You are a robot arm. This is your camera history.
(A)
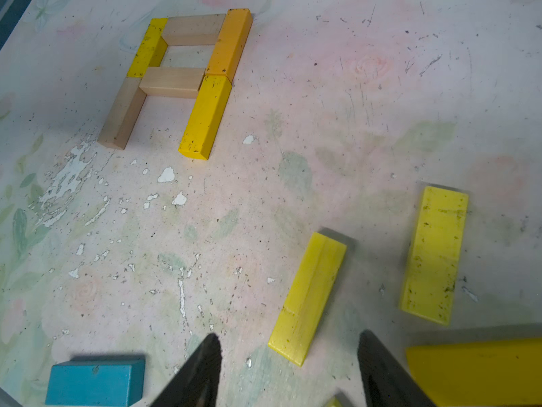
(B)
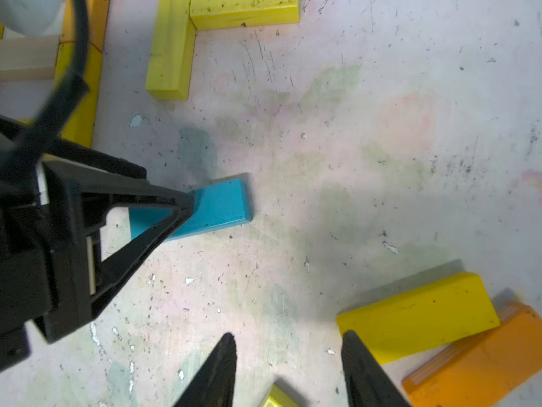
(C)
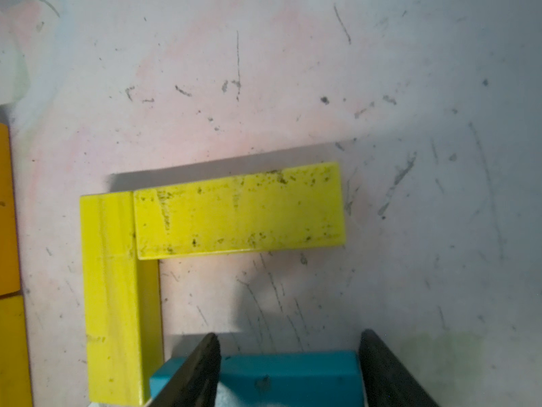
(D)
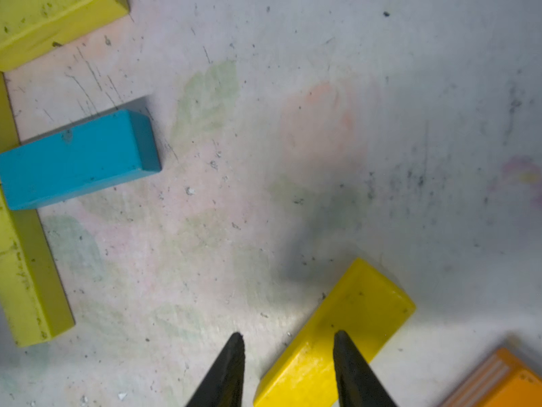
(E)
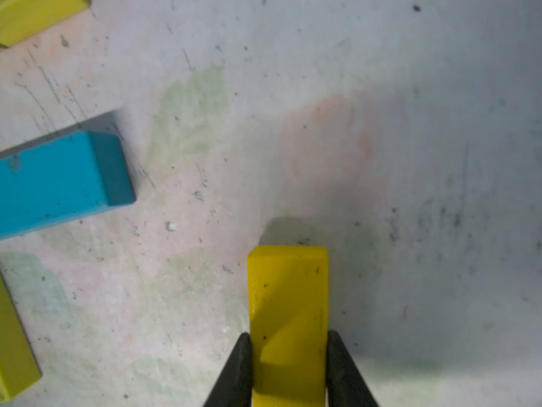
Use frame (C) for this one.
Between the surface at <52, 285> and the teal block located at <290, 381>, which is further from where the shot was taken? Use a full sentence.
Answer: Of the pair the teal block located at <290, 381> and the surface at <52, 285>, the one farther out is the surface at <52, 285>.
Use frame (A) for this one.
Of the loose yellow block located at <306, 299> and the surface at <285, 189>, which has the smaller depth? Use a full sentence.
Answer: Comparing the loose yellow block located at <306, 299> and the surface at <285, 189>, the smaller distance from the camera belongs to the loose yellow block located at <306, 299>.
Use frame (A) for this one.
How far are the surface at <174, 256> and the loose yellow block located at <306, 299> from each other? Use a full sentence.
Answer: The distance from the surface at <174, 256> to the loose yellow block located at <306, 299> is 0.140 metres.
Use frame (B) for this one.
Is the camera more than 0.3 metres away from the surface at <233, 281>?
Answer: no
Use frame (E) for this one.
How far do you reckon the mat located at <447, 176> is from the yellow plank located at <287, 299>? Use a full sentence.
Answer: In the real scene, the mat located at <447, 176> and the yellow plank located at <287, 299> are separated by 0.073 metres, point to point.
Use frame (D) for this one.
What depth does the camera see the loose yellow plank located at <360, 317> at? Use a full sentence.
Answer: Measured from the camera, the loose yellow plank located at <360, 317> is 0.104 metres away.
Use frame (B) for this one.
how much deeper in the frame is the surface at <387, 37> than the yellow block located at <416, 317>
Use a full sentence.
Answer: Subtracting the depth of the yellow block located at <416, 317> from that of the surface at <387, 37> gives 0.044 metres.
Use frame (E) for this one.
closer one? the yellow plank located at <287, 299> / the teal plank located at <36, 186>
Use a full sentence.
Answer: Of the yellow plank located at <287, 299> and the teal plank located at <36, 186>, the one in front from the camera's view is the yellow plank.
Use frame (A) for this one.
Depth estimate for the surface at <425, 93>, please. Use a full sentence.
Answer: The surface at <425, 93> appears at a camera distance of 0.209 metres.
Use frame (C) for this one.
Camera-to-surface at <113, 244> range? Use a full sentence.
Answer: The range from the camera to the surface at <113, 244> is 0.108 metres.
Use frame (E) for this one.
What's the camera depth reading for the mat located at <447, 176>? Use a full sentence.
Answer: The mat located at <447, 176> appears at a camera distance of 0.083 metres.
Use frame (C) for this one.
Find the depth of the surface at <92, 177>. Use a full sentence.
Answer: The distance from the camera to the surface at <92, 177> is 0.131 metres.
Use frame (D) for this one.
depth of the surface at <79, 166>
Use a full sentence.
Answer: Along the camera's viewing axis, the surface at <79, 166> is 0.128 metres out.
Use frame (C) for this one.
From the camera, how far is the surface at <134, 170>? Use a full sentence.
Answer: The distance from the camera to the surface at <134, 170> is 0.125 metres.
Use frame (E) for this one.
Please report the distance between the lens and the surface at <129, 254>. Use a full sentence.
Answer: Along the camera's viewing axis, the surface at <129, 254> is 0.115 metres out.
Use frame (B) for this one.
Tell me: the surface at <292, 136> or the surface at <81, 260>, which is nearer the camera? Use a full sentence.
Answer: Comparing how far the surface at <292, 136> and the surface at <81, 260> are from the camera, the nearer is the surface at <81, 260>.
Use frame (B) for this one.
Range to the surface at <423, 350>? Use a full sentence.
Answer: The camera sees the surface at <423, 350> at a depth of 0.132 metres.
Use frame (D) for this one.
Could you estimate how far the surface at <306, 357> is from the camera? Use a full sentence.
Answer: Seen from the camera, the surface at <306, 357> lies at a depth of 0.109 metres.
